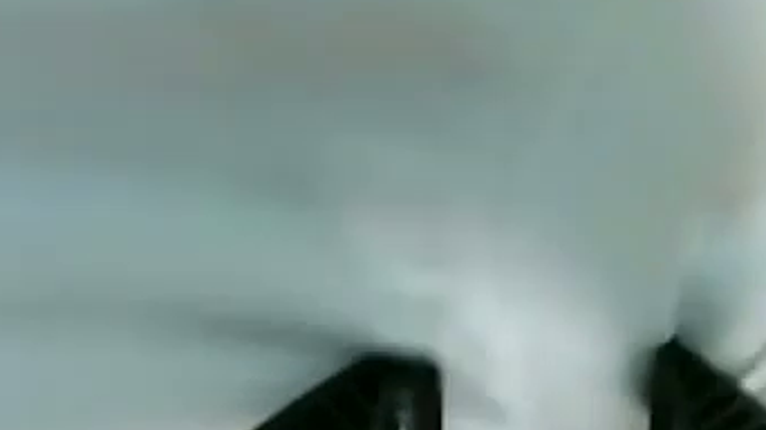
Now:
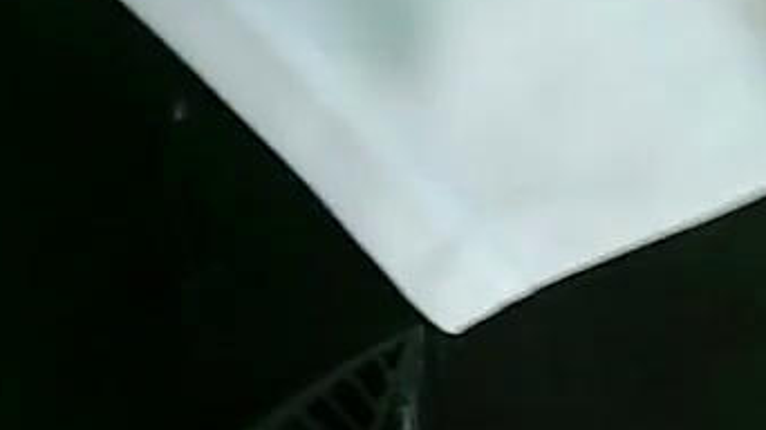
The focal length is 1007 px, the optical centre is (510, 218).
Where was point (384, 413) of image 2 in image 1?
on the gripper
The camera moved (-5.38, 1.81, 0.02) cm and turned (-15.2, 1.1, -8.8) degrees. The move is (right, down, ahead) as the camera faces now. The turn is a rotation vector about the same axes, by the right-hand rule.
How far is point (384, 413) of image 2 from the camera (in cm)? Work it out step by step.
Match in image 1: it moves with the camera, so can't triangulate
Depth: about 11.5 cm
